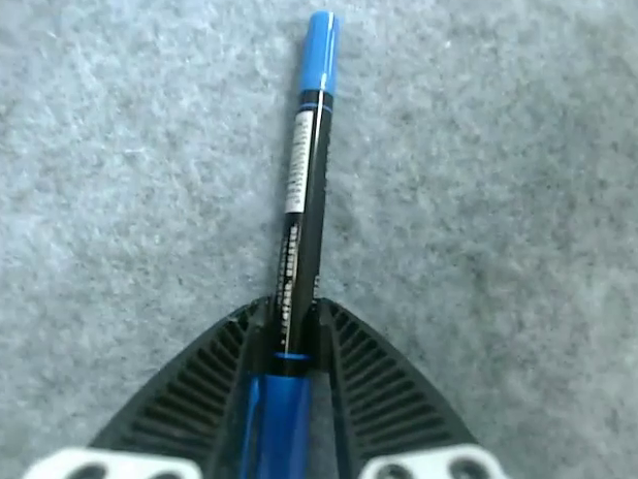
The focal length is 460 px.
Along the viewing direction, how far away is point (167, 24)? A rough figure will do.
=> 15 cm.
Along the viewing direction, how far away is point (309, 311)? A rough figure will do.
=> 13 cm.
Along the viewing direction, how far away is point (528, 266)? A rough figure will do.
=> 16 cm.
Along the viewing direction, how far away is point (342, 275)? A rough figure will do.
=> 15 cm.
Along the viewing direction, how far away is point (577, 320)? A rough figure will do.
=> 15 cm.
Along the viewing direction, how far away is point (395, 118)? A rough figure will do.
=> 16 cm.
